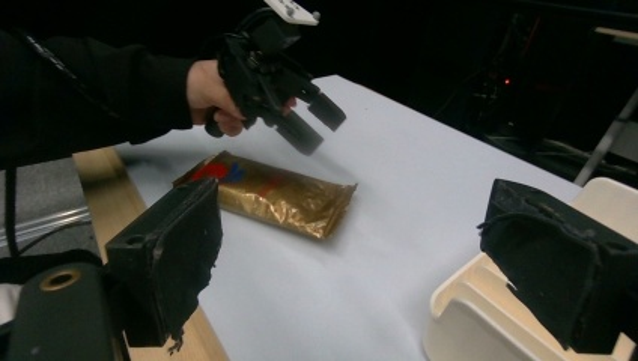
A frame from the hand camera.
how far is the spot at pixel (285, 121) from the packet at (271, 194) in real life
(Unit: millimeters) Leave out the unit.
92

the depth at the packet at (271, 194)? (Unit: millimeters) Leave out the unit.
349

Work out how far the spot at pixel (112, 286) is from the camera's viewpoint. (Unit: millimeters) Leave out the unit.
61

